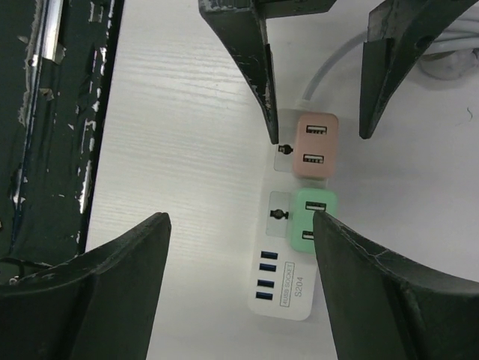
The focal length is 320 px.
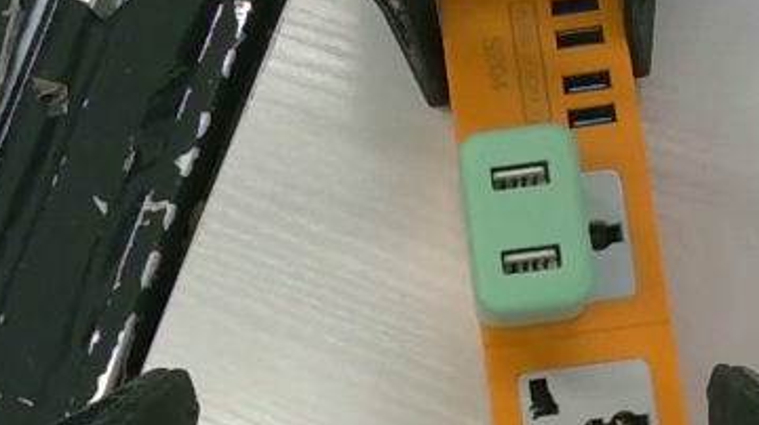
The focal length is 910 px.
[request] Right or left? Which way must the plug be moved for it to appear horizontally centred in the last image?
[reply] left
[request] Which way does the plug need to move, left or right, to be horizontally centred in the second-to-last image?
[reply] left
